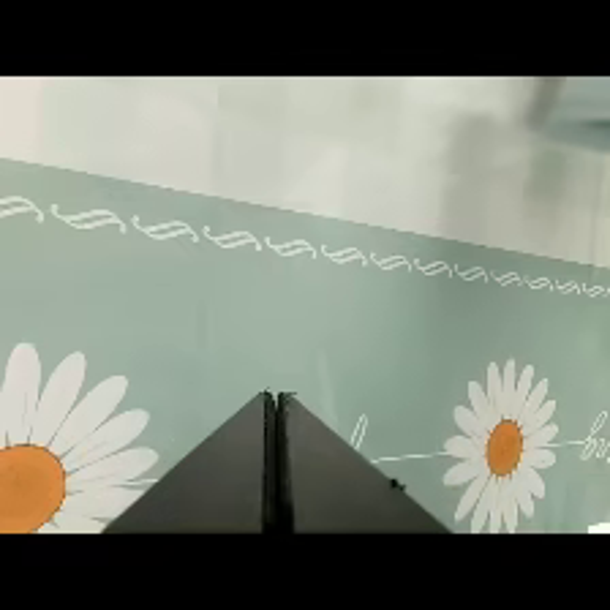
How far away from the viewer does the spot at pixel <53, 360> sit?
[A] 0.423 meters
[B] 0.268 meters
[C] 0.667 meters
B
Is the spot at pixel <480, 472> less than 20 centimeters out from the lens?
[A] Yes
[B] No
B
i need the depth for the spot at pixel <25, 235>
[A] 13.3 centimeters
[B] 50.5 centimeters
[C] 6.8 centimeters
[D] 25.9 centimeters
D
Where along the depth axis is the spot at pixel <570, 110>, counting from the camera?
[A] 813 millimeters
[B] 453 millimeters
B
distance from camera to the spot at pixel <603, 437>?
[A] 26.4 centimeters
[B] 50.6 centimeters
B
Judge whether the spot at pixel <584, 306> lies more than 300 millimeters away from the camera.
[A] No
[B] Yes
B
